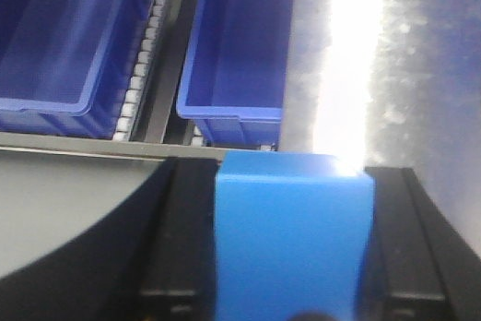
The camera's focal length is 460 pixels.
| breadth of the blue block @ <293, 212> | 31 millimetres. |
